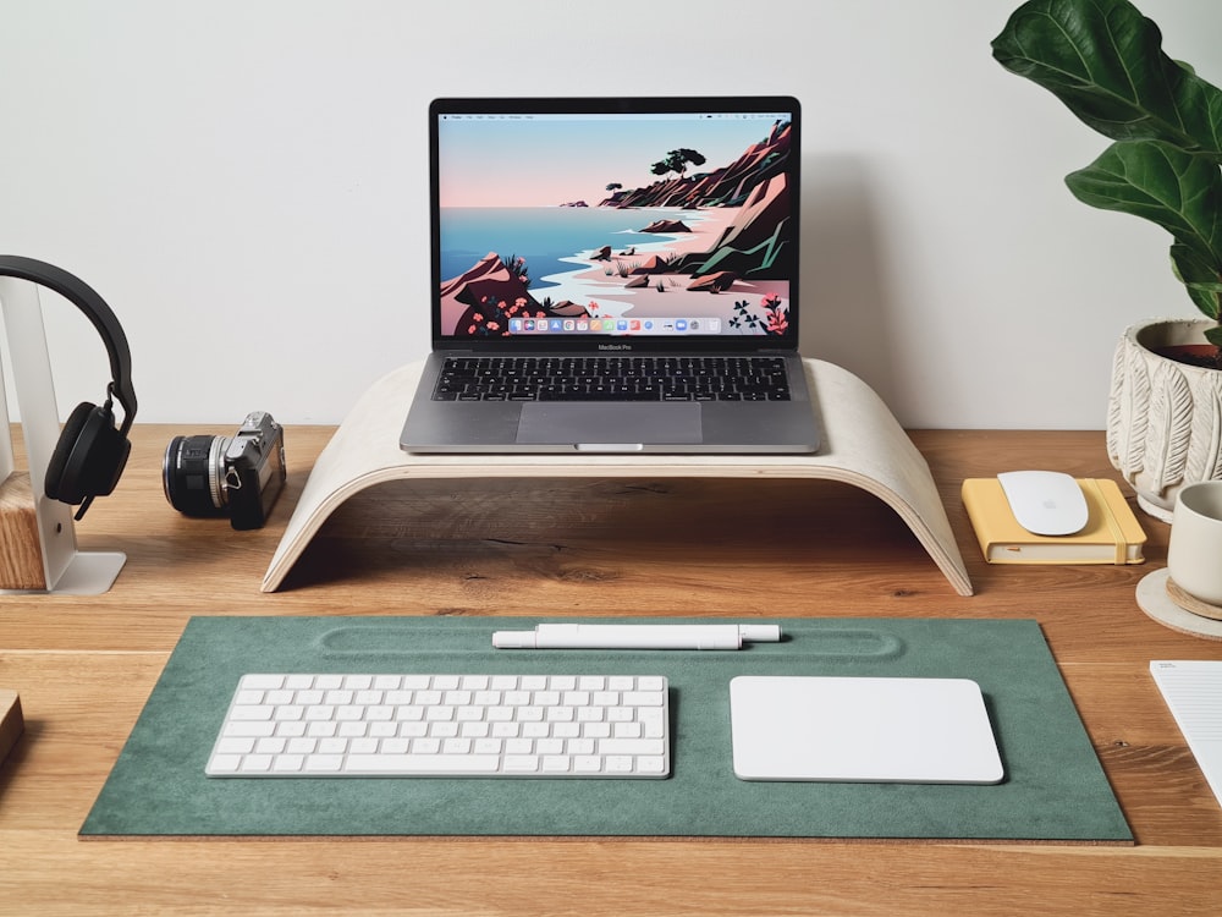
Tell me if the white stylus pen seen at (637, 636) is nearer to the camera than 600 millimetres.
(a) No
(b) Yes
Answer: (a)
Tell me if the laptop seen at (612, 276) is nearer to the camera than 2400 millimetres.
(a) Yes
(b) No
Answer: (a)
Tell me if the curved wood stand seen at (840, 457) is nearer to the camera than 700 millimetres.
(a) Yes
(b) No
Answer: (b)
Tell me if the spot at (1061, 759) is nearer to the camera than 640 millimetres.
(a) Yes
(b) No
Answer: (b)
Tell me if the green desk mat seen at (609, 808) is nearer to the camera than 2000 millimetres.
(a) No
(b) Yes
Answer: (b)
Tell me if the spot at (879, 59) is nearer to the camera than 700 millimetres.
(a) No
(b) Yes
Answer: (a)
